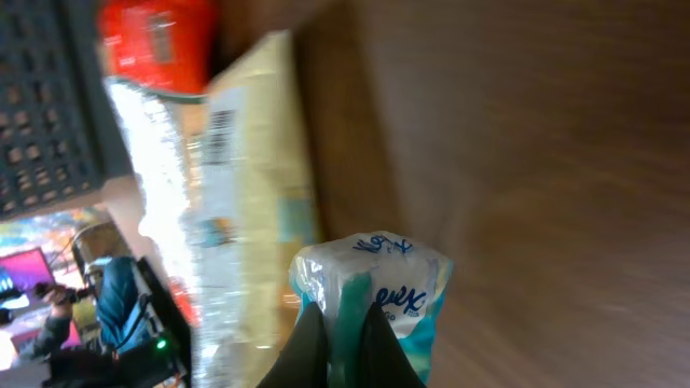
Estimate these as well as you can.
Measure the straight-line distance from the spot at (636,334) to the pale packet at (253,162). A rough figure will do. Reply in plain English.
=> That's roughly 15 centimeters.
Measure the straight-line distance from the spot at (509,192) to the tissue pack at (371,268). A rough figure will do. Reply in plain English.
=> That's roughly 5 centimeters.
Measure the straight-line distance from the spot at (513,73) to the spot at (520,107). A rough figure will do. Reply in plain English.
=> That's roughly 1 centimeter.
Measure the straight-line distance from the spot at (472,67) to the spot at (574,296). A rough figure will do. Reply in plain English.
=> That's roughly 8 centimeters.
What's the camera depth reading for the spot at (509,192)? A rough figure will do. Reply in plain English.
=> 11 centimeters.
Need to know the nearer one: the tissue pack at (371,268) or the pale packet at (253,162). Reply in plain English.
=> The tissue pack is closest.
